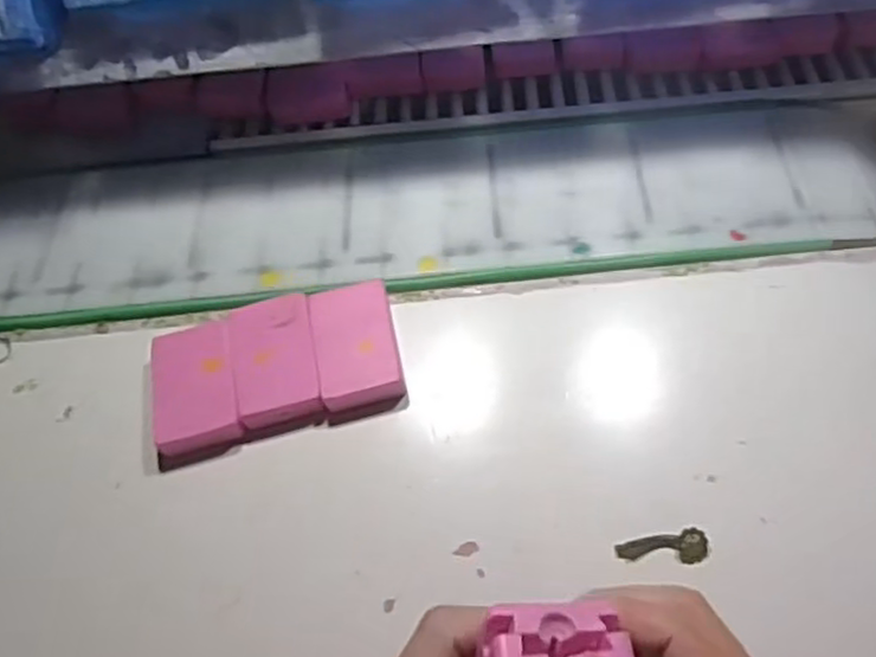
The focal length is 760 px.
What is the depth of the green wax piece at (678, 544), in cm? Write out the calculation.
Edges: (617, 558), (709, 539)
Actual span ≈ 4.6 cm
Span in pixels = √((709 - 617)² + (558 - 539)²) = 94 px
Depth = focal length · actual span / span in pixels = 760 · 4.6 / 94 = 37.2 cm
